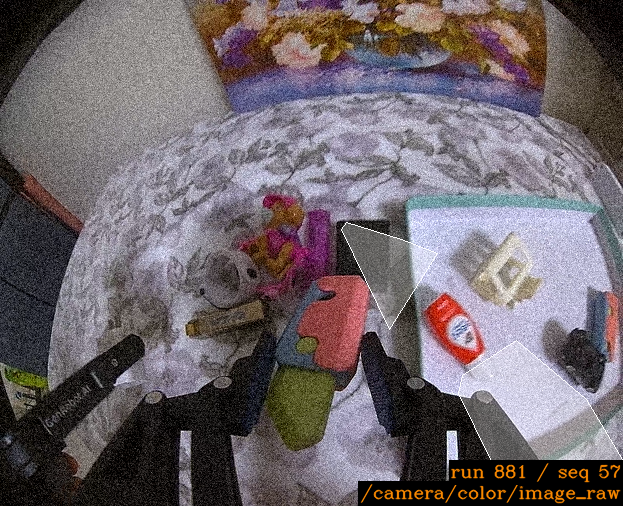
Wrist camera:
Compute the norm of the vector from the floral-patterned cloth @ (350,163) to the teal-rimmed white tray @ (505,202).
About 16.7 cm

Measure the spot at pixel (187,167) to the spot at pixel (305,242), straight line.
About 28.5 cm

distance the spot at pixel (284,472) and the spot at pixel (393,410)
About 14.7 cm

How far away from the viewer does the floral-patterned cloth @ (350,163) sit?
About 24.0 cm

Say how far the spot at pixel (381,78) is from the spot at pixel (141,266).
About 45.8 cm

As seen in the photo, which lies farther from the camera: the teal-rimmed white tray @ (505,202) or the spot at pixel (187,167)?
The spot at pixel (187,167)

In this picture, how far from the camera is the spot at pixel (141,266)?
About 26.5 cm

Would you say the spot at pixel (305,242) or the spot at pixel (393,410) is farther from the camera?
The spot at pixel (305,242)

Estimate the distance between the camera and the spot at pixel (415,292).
About 14.8 cm

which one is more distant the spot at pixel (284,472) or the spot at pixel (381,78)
The spot at pixel (381,78)

